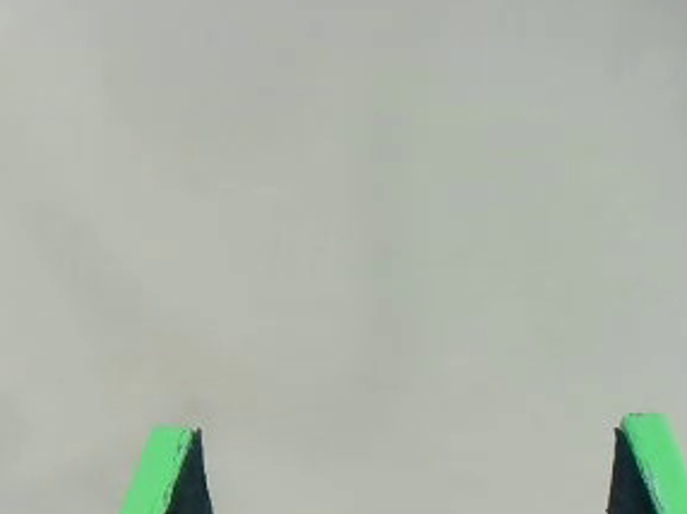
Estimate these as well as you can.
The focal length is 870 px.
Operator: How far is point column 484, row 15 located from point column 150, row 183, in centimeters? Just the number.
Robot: 17.6
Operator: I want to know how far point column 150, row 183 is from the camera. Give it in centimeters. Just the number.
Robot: 38.1
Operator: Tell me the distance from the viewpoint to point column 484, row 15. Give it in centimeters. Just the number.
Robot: 40.5
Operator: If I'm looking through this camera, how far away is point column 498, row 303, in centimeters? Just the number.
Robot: 37.2
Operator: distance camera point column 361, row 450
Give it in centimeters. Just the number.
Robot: 35.6
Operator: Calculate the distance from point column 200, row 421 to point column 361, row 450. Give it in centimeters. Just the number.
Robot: 6.8
